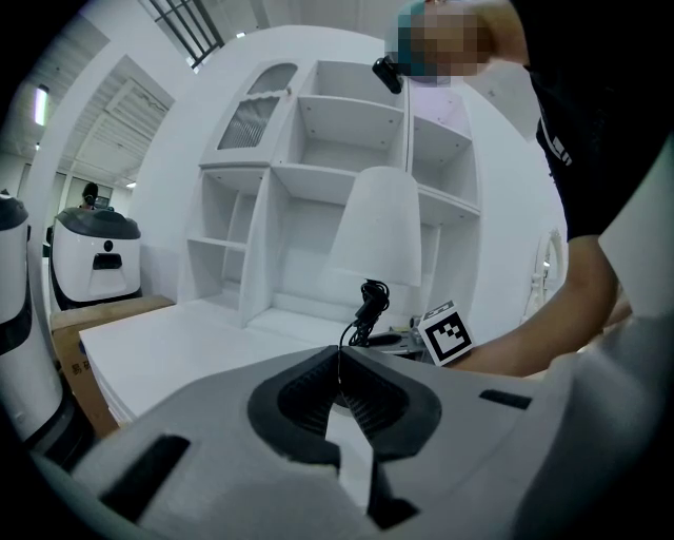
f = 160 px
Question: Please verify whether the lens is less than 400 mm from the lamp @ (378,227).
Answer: yes

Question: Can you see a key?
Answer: no

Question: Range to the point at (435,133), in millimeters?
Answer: Roughly 441 mm.

